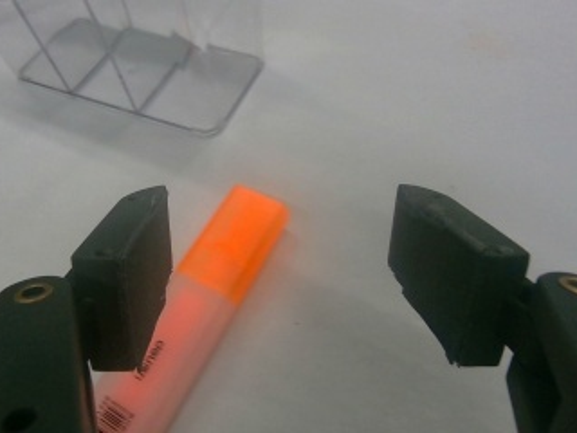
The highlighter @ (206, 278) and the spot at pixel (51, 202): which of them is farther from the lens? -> The spot at pixel (51, 202)
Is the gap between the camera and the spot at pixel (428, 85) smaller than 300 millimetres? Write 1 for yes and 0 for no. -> 1
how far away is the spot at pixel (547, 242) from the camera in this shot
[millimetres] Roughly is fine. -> 152 millimetres
